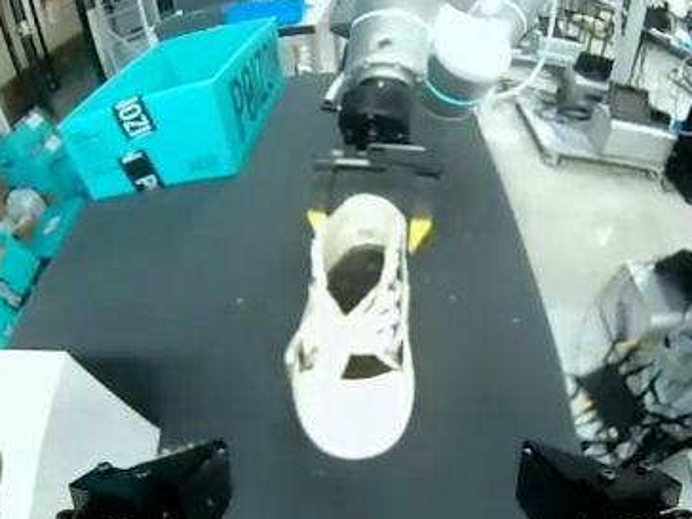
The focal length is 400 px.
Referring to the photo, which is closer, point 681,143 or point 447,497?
point 447,497

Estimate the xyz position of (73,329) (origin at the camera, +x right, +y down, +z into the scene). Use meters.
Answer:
(-0.342, 0.075, 0.413)

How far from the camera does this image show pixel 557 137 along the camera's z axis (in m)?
1.878

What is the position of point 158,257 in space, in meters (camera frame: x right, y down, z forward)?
(-0.241, -0.008, 0.480)

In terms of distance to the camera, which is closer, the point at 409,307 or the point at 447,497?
the point at 447,497

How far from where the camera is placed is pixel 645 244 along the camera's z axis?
141.4 cm

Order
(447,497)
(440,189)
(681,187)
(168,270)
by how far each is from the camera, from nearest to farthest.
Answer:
1. (447,497)
2. (168,270)
3. (440,189)
4. (681,187)

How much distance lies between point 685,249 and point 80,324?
49.12 inches

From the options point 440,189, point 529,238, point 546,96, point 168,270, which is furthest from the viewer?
point 546,96

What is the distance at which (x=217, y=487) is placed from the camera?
3.57 inches

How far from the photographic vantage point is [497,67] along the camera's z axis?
43.7 centimetres

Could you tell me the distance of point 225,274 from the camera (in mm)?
446

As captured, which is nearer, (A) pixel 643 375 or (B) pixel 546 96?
(A) pixel 643 375

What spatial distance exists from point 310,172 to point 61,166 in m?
1.838

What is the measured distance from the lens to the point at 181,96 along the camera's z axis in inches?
18.81

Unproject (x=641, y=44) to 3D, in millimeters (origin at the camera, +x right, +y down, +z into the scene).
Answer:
(1605, -1292, 1569)

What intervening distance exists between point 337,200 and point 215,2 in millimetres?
1793

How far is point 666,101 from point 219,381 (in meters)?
2.725

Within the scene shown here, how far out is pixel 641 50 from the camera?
1.559 meters

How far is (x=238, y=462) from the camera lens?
298 mm

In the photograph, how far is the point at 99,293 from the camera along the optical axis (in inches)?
17.69

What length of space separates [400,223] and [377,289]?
114 millimetres

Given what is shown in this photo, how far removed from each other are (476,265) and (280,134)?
0.413 meters
